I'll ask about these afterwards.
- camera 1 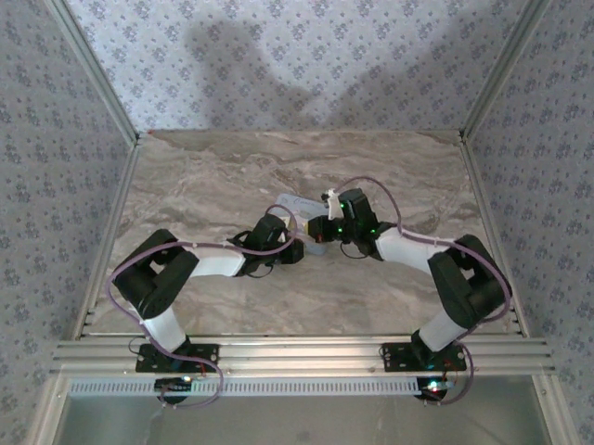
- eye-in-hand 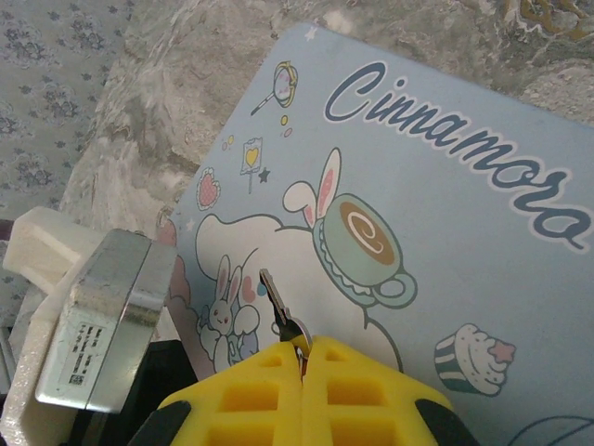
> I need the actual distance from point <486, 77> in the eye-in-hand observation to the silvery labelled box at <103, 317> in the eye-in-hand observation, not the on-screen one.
181mm
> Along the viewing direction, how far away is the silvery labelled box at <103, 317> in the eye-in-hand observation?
93mm
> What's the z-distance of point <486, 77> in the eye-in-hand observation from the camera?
166mm
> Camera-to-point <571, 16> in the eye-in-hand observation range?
149mm
